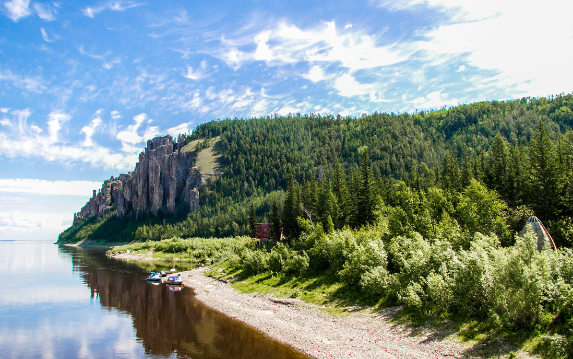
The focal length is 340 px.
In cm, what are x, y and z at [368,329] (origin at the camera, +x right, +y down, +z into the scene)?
(662, 1209, 2654)

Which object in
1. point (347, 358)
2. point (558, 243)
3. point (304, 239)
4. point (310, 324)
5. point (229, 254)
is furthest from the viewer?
point (229, 254)

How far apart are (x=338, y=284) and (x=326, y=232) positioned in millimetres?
24523

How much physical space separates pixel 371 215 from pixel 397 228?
20.6 m

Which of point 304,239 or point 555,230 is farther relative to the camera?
point 304,239

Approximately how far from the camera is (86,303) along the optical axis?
4398cm

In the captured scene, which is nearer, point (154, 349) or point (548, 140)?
point (154, 349)

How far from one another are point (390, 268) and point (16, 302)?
48.1 meters

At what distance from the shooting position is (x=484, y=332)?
2150cm

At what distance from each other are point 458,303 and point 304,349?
11.9m

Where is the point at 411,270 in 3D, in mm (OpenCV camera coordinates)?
(11248, 8188, 29702)

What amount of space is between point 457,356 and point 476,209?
1097 inches

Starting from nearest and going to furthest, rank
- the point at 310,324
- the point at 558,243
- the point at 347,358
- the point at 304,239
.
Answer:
the point at 347,358, the point at 310,324, the point at 558,243, the point at 304,239

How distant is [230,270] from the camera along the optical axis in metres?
63.1

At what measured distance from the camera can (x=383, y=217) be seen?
52.3 metres

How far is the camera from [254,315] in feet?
114

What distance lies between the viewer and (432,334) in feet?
76.8

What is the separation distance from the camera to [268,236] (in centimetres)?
7939

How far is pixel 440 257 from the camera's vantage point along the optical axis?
28.6 m

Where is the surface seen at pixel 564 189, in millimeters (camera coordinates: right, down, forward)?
(44839, 1730, 52849)

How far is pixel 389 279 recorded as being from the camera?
3163cm

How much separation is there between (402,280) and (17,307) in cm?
4531

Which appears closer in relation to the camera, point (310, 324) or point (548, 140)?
point (310, 324)
